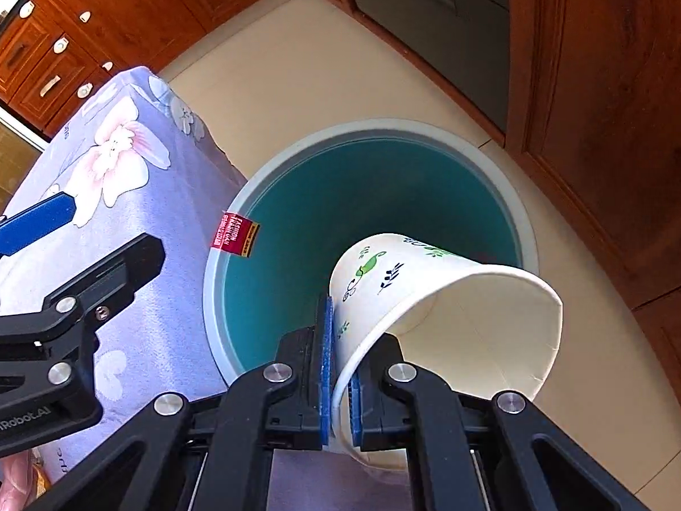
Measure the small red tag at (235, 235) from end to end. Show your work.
Physical size ≈ 3.1 cm
Edge pixels: (229, 253), (243, 217)
Size in pixels = √((243 − 229)² + (253 − 217)²) = 39 px
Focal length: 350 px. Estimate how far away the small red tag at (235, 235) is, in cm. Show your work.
Distance = focal length × physical size / size in pixels = 350 × 3.1 / 39 = 27.8 cm
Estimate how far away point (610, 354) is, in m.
0.44
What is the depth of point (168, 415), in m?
0.06
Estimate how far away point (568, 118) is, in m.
0.36
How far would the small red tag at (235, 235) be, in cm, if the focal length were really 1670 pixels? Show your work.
Distance = focal length × physical size / size in pixels = 1670 × 3.1 / 39 = 132.7 cm
